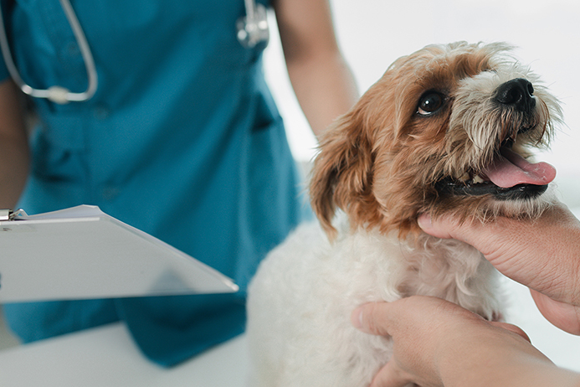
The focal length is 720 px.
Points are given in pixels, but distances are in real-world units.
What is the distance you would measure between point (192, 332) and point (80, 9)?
1.91ft

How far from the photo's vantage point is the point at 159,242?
72 cm

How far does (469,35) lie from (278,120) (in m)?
1.35

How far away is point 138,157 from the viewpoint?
128 centimetres

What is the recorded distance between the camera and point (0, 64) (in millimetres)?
1273

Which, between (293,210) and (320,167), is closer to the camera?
(320,167)

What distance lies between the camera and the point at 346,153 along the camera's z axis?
0.89 metres

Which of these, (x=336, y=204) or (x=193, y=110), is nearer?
(x=336, y=204)

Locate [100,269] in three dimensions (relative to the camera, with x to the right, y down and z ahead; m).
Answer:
(-0.22, 0.09, 0.84)

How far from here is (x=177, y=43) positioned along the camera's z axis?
49.1 inches

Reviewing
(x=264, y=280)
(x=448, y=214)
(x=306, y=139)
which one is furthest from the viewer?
(x=306, y=139)

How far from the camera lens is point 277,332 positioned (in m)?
1.03

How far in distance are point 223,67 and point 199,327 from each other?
0.46 meters

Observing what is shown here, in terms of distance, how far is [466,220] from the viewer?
0.80m

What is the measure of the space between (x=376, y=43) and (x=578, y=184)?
0.92 meters

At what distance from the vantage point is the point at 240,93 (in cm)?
131

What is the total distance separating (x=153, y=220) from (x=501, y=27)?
167 centimetres

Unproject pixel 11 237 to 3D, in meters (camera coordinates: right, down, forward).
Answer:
(-0.27, 0.04, 0.70)

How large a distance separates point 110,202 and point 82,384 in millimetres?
325

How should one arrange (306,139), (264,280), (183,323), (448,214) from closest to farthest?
(448,214)
(264,280)
(183,323)
(306,139)

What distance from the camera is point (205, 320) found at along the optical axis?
1.33 metres

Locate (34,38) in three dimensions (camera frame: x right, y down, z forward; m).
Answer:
(-0.43, -0.26, 1.22)

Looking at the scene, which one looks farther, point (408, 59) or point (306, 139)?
point (306, 139)
